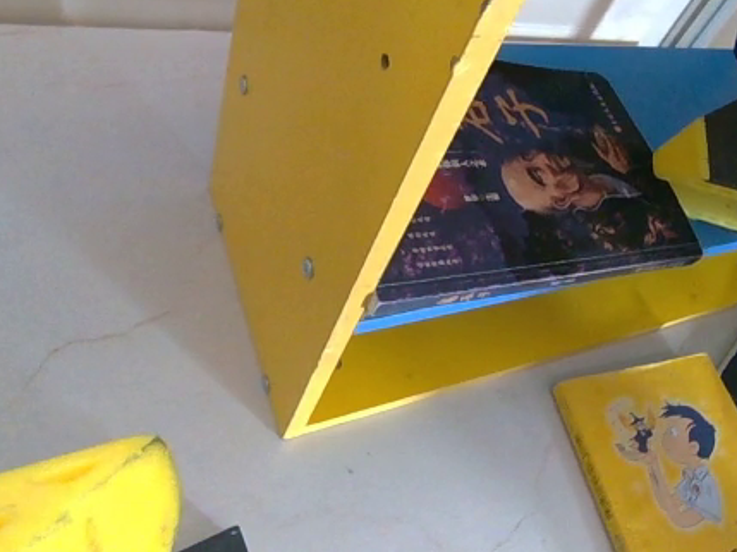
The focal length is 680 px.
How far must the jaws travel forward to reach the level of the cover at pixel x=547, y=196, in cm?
Still 26.8 cm.
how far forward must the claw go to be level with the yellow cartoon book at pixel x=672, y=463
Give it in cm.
Still 29.3 cm.
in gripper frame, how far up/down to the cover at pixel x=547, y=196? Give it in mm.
It's 77 mm down.
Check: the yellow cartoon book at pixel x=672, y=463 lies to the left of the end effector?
Nope.
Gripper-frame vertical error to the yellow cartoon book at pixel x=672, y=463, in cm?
Move 29.9 cm down.
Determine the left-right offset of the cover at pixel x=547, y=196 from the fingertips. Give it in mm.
43 mm right, more or less.
